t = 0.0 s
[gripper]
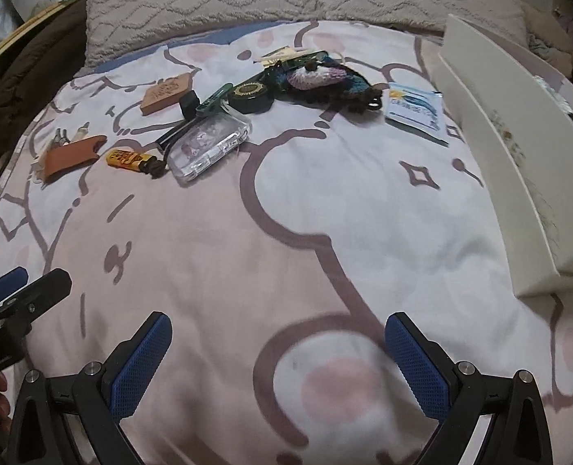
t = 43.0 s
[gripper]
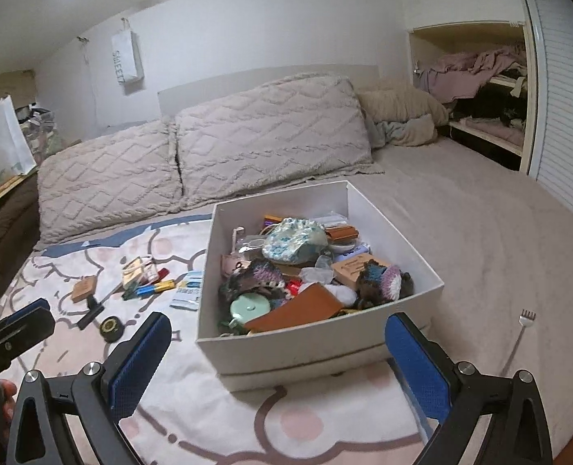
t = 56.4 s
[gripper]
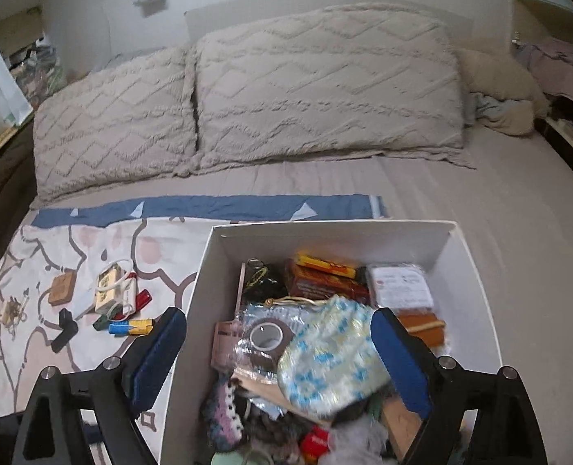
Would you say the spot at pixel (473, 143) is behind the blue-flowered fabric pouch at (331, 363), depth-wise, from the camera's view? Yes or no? Yes.
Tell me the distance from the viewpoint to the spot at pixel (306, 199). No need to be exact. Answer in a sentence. The range from the camera to the spot at pixel (306, 199) is 0.41 m.
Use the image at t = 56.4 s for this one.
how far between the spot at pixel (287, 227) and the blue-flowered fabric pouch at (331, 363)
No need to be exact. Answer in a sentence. Measured point to point, the spot at pixel (287, 227) and the blue-flowered fabric pouch at (331, 363) are 0.14 m apart.
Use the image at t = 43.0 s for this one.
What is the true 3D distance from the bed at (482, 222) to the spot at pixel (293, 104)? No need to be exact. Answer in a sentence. Measured point to point, the bed at (482, 222) and the spot at pixel (293, 104) are 0.68 m apart.
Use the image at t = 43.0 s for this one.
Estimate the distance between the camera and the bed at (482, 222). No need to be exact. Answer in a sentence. Measured from the camera, the bed at (482, 222) is 0.48 m away.
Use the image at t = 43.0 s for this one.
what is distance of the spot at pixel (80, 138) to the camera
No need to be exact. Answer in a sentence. The spot at pixel (80, 138) appears at a camera distance of 1.03 m.
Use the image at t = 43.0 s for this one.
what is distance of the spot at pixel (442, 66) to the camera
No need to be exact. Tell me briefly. The depth of the spot at pixel (442, 66) is 0.87 m.
